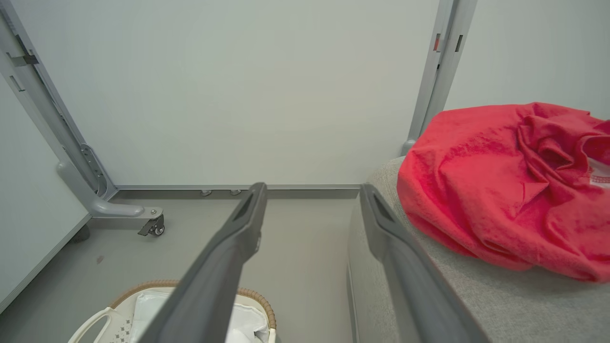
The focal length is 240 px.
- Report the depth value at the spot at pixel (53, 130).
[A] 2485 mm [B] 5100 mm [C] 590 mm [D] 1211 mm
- C
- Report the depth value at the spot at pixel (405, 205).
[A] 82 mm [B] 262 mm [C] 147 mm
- B
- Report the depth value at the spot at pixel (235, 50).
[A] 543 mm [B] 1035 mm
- A
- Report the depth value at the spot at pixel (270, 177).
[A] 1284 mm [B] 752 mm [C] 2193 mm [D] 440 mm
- B
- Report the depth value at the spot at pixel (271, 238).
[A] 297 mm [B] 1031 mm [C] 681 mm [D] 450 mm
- C
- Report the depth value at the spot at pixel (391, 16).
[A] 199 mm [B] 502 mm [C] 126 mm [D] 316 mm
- B
